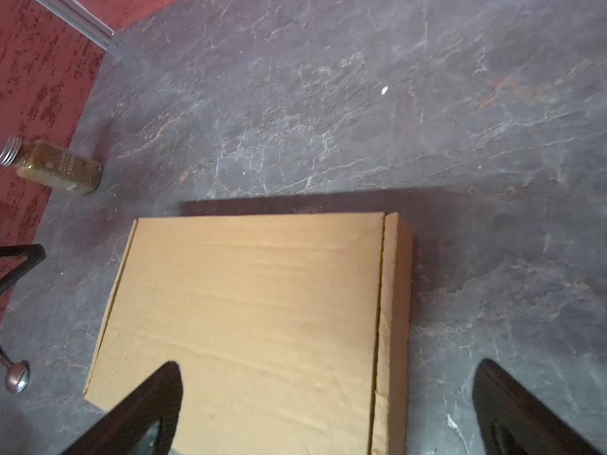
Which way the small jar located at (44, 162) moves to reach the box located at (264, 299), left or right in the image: right.
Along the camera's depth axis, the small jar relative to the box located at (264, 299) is farther.
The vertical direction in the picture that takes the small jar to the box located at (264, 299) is down.
